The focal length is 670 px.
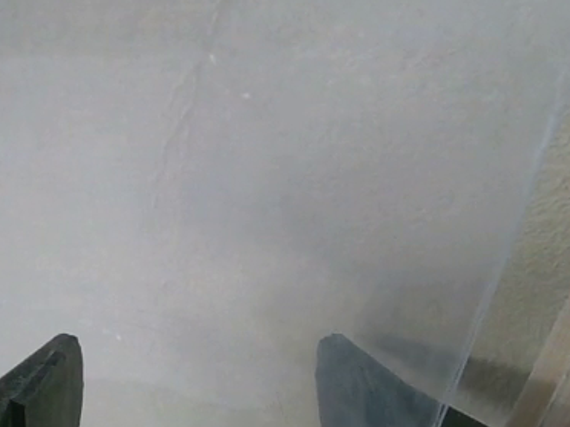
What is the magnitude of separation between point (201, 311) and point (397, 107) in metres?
0.079

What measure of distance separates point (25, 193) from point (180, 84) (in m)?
0.078

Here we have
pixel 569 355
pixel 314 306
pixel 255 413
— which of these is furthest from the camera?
pixel 255 413

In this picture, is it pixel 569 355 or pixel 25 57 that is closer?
pixel 569 355

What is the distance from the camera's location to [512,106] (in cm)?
12.6

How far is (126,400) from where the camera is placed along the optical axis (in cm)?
21.1

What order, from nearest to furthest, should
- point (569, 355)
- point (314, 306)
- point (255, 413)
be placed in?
point (569, 355)
point (314, 306)
point (255, 413)

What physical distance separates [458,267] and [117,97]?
0.097 meters

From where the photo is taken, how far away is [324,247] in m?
0.155

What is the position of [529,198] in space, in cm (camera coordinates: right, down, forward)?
(4.4, -0.2, 12.9)

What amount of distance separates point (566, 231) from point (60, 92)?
0.444 feet

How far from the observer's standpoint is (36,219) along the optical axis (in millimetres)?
210

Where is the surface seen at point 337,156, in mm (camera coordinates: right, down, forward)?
(11, -12, 147)

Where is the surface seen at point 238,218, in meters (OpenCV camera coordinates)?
(-0.012, 0.001, 0.166)

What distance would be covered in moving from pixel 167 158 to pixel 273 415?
0.075 metres

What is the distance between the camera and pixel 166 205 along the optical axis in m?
0.178

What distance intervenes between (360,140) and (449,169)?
1.9 cm

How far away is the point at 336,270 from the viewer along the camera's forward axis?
15.5 centimetres

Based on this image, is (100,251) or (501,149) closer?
(501,149)

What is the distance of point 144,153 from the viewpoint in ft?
0.581

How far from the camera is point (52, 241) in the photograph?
209 millimetres

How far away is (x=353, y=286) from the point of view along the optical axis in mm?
154

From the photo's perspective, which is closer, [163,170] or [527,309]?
[527,309]
